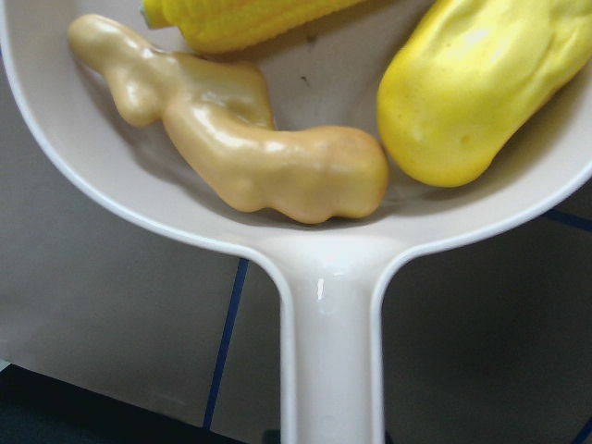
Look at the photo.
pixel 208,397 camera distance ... 21 inches
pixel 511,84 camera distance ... 6 inches
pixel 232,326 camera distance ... 19 inches
